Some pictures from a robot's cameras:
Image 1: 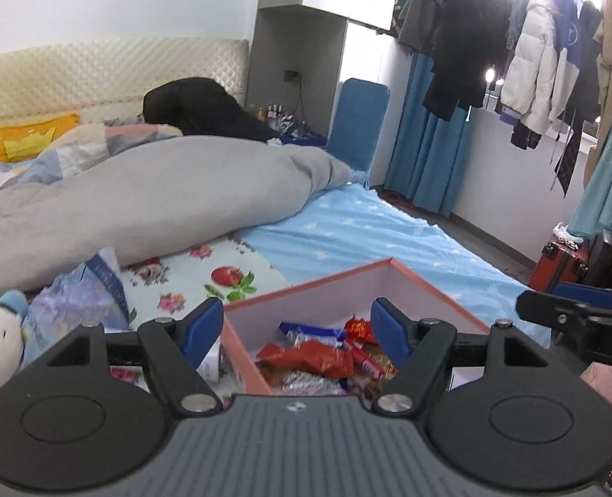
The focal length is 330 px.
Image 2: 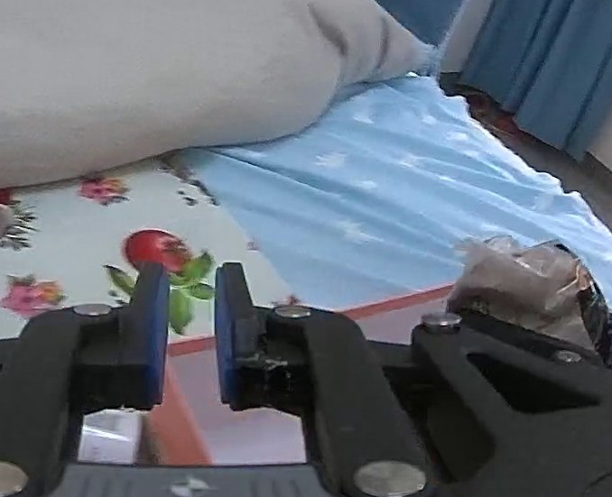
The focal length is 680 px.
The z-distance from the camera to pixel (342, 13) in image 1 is 156.9 cm.
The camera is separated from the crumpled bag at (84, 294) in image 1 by 43.9 cm.
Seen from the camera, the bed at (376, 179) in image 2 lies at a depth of 86.8 cm.
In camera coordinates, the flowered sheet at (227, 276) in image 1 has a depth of 67.0 cm.
